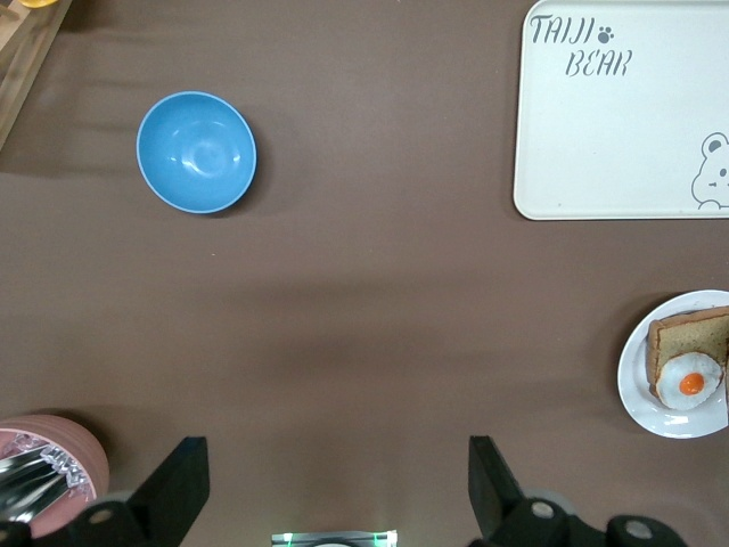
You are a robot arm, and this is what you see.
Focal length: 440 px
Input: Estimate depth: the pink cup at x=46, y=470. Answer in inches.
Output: 23 inches.
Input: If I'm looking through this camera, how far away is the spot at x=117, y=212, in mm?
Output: 556 millimetres.
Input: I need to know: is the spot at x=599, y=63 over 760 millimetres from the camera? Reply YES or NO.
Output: NO.
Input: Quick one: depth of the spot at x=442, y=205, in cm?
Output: 57 centimetres.
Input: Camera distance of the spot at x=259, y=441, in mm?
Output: 635 millimetres.
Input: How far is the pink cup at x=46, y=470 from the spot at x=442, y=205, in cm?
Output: 63 centimetres.
